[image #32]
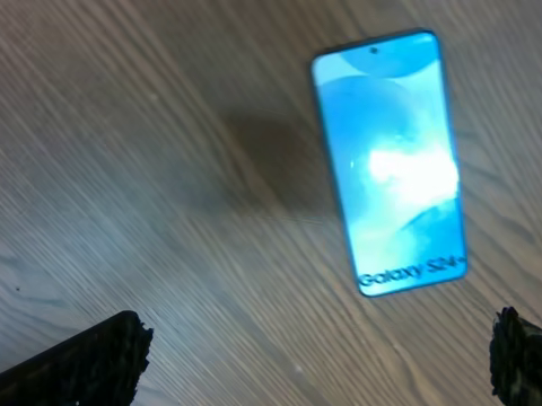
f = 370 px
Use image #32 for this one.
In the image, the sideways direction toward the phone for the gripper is right.
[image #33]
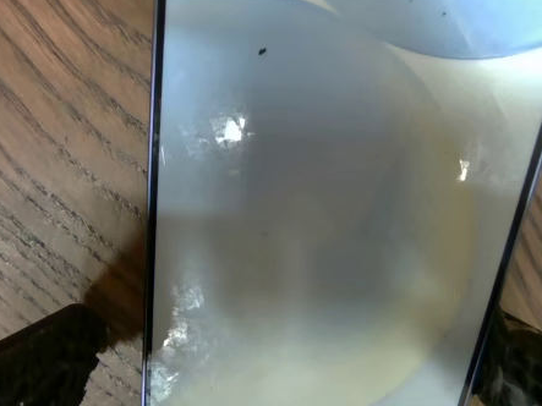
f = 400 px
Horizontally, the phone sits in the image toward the right.
